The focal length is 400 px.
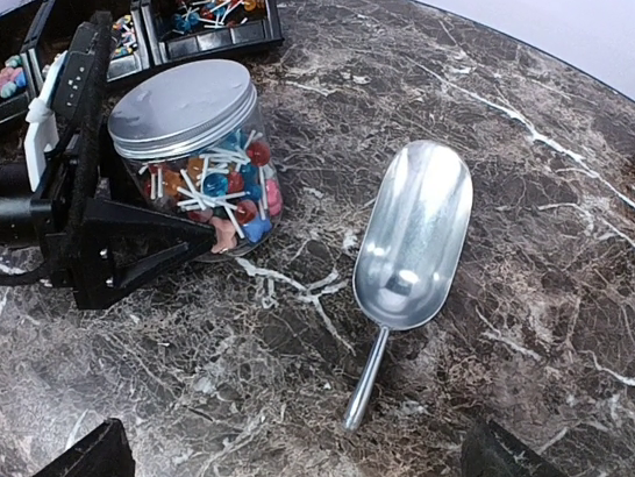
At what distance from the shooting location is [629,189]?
0.299 meters

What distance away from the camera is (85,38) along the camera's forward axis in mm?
156

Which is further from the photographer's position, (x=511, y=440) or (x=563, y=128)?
(x=563, y=128)

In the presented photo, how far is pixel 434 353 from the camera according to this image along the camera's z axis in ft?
0.797

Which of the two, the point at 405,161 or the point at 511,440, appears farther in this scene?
the point at 405,161

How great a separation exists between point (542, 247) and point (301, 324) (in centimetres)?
19.1

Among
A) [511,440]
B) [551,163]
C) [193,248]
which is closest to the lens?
[511,440]

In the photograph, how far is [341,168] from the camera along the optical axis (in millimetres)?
304

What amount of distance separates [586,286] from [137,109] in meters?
0.333

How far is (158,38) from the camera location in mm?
310

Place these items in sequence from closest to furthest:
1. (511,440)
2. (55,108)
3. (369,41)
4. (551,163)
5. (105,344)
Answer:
(511,440), (55,108), (105,344), (551,163), (369,41)

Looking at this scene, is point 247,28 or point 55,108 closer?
point 55,108

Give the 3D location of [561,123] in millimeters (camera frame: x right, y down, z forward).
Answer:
(239, -112, 331)

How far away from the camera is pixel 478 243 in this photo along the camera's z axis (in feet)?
0.906

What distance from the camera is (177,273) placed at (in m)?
0.268

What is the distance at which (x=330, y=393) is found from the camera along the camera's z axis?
0.233 m

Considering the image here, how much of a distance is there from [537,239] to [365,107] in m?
0.180

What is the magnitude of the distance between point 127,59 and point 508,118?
356 millimetres

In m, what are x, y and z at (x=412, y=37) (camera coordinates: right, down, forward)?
(0.102, -0.212, 0.379)

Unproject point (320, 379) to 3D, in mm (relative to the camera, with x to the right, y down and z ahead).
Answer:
(2, 88, 237)

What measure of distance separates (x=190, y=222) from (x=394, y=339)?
14.5cm

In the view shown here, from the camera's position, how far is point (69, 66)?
0.159m

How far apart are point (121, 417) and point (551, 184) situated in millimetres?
376
